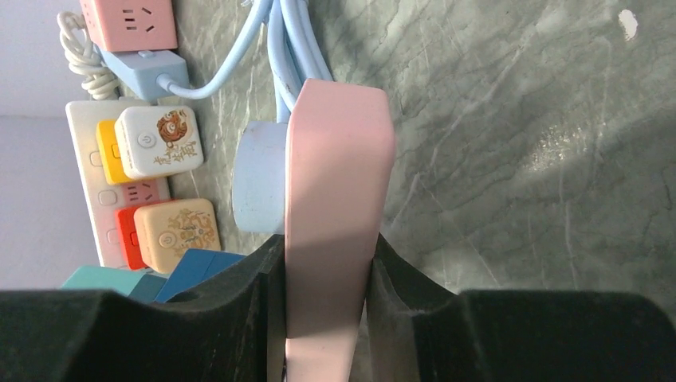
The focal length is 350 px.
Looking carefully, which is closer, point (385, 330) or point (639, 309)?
point (639, 309)

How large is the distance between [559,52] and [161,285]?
0.188m

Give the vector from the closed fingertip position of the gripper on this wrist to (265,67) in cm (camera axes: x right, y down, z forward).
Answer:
(-4.5, -9.8, 7.4)

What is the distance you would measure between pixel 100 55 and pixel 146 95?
12.3cm

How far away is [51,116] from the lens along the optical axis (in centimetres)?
75.1

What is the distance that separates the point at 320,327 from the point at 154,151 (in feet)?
0.767

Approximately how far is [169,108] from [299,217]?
253 mm

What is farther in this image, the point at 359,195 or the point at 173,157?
the point at 173,157

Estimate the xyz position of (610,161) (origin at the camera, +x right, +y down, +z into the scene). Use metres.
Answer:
(0.079, -0.008, 0.102)

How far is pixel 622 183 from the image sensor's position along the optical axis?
0.329 ft

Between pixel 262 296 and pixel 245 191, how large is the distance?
3.6 cm

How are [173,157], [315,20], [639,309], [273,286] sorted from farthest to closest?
[173,157] > [315,20] > [273,286] > [639,309]

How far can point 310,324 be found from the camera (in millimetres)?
122

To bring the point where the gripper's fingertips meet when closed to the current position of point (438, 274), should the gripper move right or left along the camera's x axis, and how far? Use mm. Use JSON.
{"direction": "right", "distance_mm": 48}

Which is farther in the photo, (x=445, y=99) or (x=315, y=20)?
(x=315, y=20)

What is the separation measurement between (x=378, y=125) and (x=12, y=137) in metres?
0.922

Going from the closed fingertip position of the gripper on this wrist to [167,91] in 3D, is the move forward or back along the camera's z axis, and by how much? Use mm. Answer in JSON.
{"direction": "forward", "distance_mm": 135}

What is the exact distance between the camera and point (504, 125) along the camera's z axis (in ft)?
0.400

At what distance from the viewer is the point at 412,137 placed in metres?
0.151

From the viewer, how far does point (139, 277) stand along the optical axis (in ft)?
0.547

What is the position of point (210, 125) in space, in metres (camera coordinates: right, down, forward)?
(-0.116, -0.056, 0.299)

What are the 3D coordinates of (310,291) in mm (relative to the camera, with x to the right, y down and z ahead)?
(-11, 33, 112)

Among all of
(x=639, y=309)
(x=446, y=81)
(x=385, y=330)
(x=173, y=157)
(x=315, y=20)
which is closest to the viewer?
(x=639, y=309)

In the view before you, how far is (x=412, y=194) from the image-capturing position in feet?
0.512

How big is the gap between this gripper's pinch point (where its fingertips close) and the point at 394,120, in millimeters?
58

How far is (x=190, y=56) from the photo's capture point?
0.998ft

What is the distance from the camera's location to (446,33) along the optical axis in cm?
13.2
